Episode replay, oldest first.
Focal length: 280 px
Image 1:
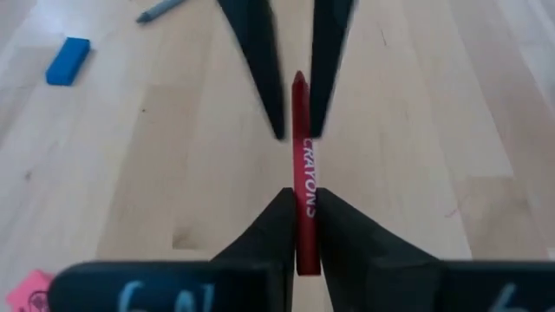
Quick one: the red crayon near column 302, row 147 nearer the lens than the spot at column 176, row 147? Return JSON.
{"answer": true}
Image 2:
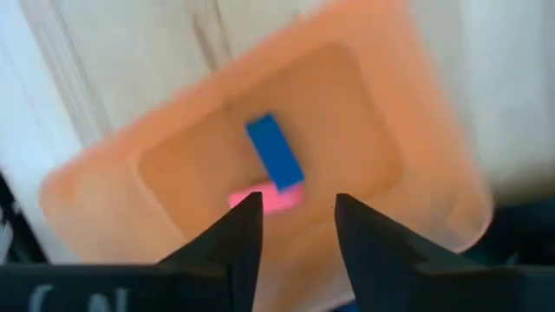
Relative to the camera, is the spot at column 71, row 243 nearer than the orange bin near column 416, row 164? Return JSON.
{"answer": false}
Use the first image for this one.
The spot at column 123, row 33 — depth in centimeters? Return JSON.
{"answer_cm": 25.9}
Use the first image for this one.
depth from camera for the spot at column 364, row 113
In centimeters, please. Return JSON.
{"answer_cm": 21.8}
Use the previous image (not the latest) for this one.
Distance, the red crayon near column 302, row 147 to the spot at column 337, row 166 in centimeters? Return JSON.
{"answer_cm": 10.3}
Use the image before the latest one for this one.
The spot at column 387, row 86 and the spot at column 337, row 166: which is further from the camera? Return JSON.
{"answer": "spot at column 387, row 86"}
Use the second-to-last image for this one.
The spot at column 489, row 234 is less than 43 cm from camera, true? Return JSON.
{"answer": true}
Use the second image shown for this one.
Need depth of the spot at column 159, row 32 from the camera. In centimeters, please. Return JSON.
{"answer_cm": 17.3}
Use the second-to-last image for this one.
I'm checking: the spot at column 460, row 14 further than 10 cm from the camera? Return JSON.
{"answer": true}
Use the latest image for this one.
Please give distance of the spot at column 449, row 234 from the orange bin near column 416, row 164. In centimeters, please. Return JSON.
{"answer_cm": 5.9}
